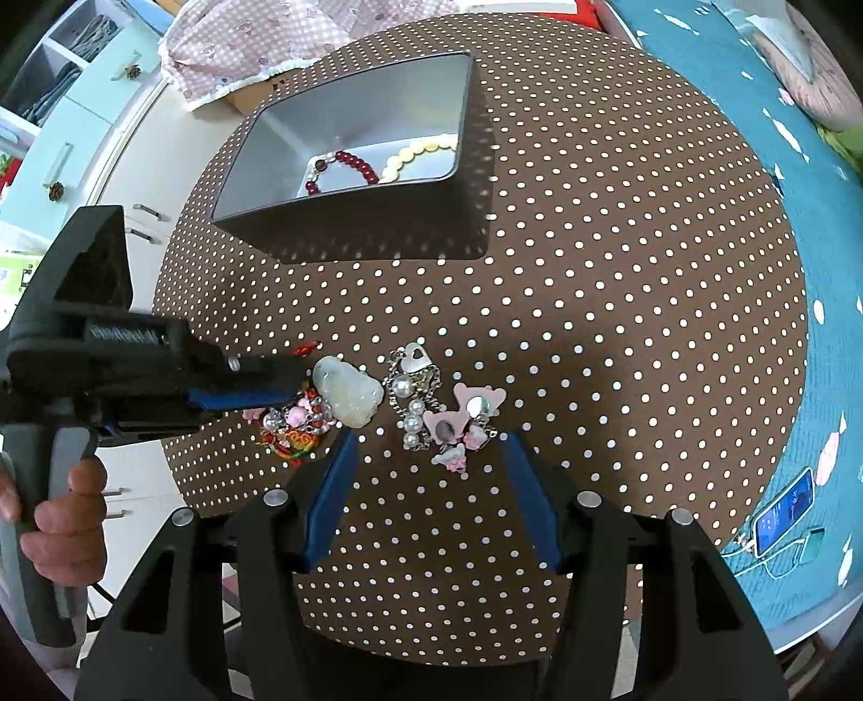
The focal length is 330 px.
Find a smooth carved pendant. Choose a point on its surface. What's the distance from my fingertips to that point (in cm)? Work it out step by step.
Where the fingertips would meet: pixel (434, 444), depth ≈ 12.9 cm
Smooth carved pendant: pixel (349, 397), depth ≈ 16.5 cm
Ahead = object depth - fingertip depth = 16.5 - 12.9 = 3.6 cm
Right of the fingertips ≈ -4.3 cm
Down from the fingertips ≈ -1.4 cm
Total distance = √(ahead² + right² + down²) = √(3.6² + (-4.3)² + (-1.4)²) = 5.8 cm
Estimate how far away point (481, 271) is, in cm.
16.1
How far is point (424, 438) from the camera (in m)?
0.155
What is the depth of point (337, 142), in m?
0.192
